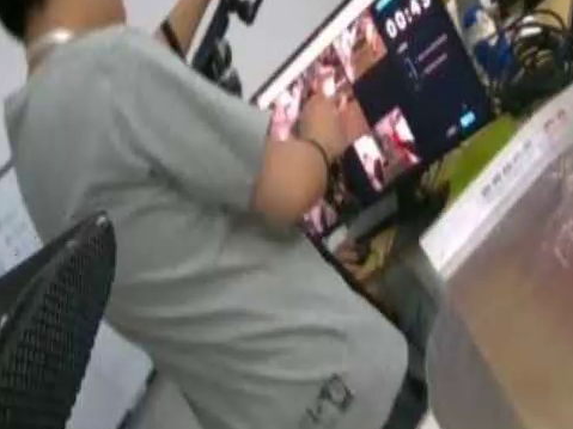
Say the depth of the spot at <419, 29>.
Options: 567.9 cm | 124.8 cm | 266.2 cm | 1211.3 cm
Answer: 124.8 cm
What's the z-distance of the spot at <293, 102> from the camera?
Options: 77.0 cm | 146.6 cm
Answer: 146.6 cm
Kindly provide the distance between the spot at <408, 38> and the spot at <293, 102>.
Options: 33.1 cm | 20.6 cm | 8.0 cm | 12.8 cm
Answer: 33.1 cm
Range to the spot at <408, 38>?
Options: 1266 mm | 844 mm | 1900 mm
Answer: 1266 mm
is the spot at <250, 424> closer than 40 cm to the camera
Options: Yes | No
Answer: No
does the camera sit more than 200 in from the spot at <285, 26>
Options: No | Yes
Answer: No
